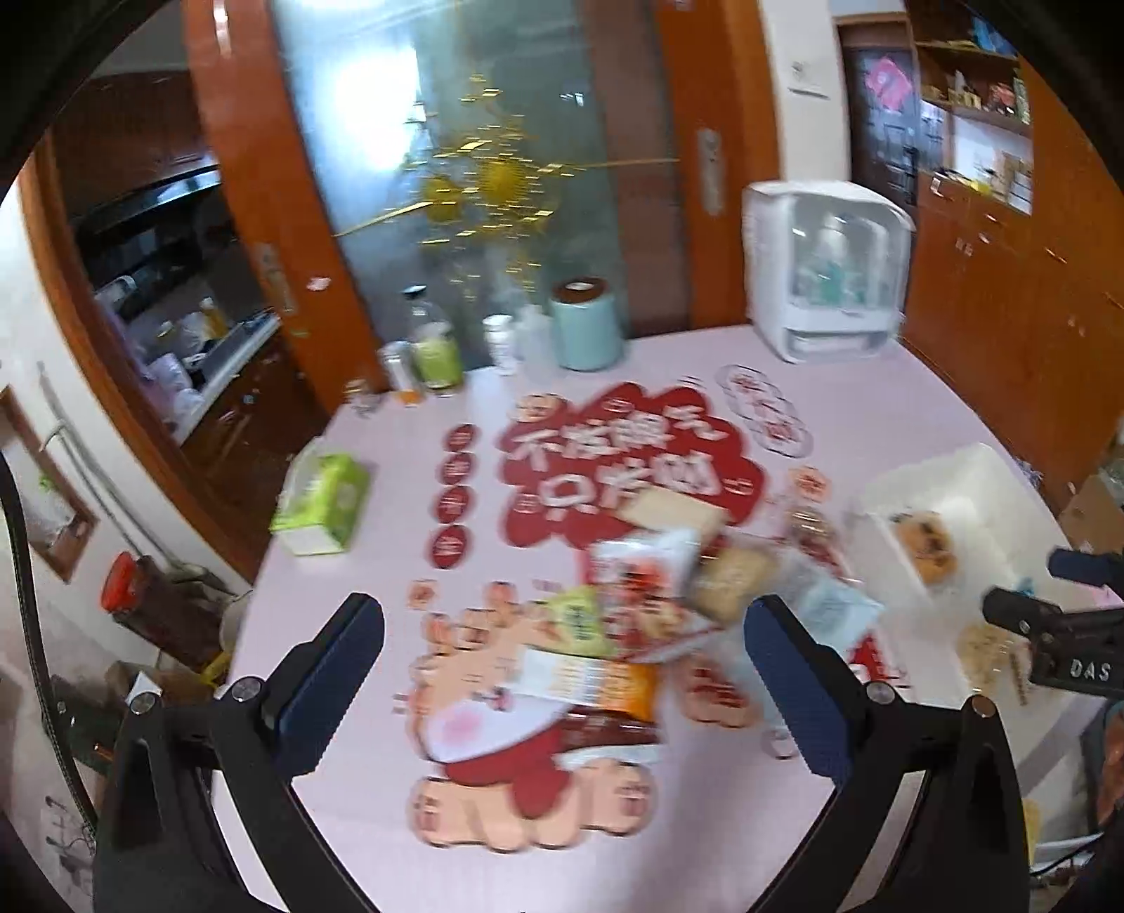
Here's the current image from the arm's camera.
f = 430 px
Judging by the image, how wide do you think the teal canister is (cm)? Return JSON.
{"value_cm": 10.3}
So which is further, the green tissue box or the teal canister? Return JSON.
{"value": "teal canister"}
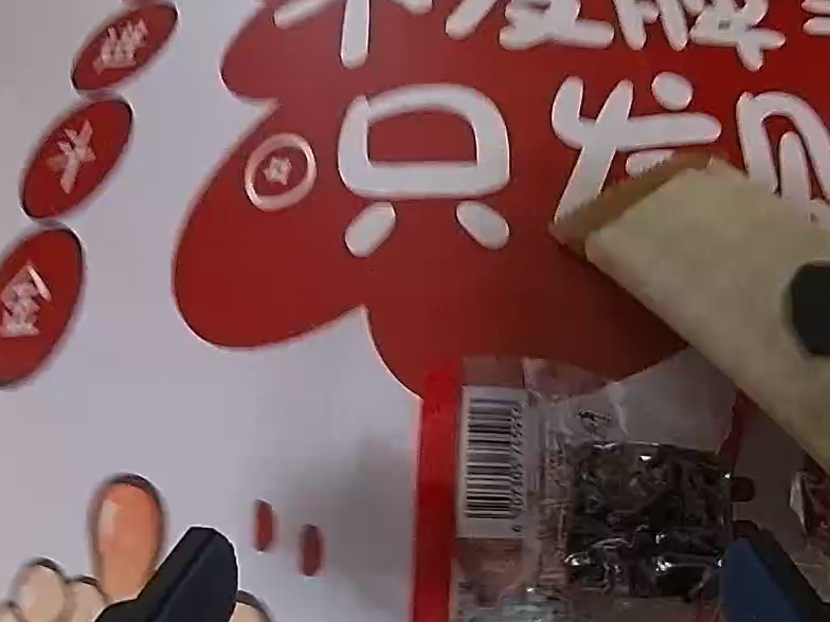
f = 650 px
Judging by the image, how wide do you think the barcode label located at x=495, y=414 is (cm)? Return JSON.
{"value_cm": 1.8}
